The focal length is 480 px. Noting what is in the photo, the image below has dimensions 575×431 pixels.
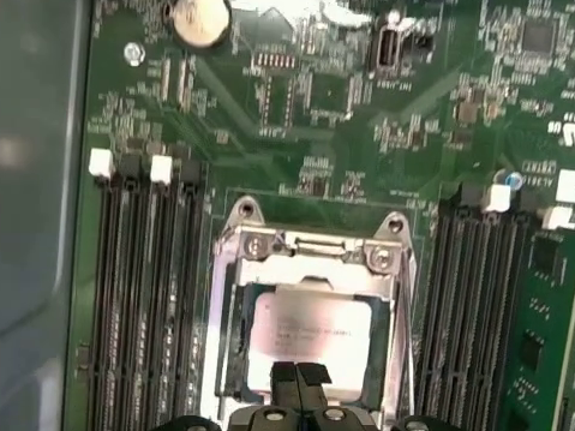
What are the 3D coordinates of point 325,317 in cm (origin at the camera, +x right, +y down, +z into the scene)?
(1.4, 3.8, 17.7)

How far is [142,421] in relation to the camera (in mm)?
185

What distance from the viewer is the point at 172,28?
16.8cm

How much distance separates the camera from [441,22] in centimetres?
17.6

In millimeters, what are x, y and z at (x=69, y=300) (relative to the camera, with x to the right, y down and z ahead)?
(-84, 33, 180)

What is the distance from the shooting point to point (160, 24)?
0.559 ft

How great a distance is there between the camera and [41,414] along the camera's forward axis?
17.7cm

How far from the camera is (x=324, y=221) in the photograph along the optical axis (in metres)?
0.18

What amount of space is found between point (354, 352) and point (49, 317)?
0.367 ft

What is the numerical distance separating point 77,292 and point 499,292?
161mm

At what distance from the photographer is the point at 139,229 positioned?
6.90 inches

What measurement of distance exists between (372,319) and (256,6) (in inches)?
4.88

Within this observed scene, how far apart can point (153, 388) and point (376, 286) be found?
0.09 metres

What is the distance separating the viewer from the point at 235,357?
0.18 metres

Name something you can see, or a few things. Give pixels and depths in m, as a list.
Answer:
- round silver coin battery (198, 17): 0.165 m
- green motherboard (295, 109): 0.176 m
- cpu (312, 325): 0.177 m
